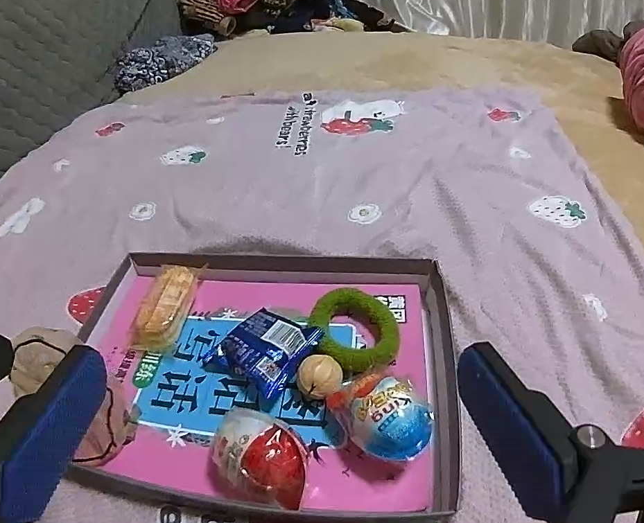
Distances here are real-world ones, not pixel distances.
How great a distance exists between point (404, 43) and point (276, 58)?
1.373 ft

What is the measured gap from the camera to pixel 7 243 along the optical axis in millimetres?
458

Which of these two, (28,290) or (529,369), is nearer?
(529,369)

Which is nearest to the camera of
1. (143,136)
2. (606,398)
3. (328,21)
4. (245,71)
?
(606,398)

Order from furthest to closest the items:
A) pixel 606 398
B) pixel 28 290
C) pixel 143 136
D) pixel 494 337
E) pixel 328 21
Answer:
pixel 328 21
pixel 143 136
pixel 28 290
pixel 494 337
pixel 606 398

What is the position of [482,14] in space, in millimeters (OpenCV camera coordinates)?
(953, -1381, 2016)

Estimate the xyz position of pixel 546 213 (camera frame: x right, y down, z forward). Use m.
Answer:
(0.268, -0.051, 0.454)

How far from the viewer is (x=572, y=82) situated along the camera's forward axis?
35.01 inches

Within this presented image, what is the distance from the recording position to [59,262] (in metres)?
0.43

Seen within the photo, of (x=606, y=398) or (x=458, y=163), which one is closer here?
(x=606, y=398)

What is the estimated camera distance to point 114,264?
0.43 metres

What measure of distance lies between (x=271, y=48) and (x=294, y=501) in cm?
130.3

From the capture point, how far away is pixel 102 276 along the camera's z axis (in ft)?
1.38

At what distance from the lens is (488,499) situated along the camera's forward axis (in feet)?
0.76

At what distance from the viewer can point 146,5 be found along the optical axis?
117.9cm

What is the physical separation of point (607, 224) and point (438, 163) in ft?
0.78

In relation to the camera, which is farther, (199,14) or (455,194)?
(199,14)

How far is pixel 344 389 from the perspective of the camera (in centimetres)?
27.9

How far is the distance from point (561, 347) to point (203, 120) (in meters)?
0.67

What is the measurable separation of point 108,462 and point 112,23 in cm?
122.3

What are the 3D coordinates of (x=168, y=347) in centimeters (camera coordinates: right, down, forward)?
(-13.2, 7.6, 34.8)

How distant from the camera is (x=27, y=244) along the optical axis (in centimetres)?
45.8

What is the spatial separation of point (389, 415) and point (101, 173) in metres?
0.56
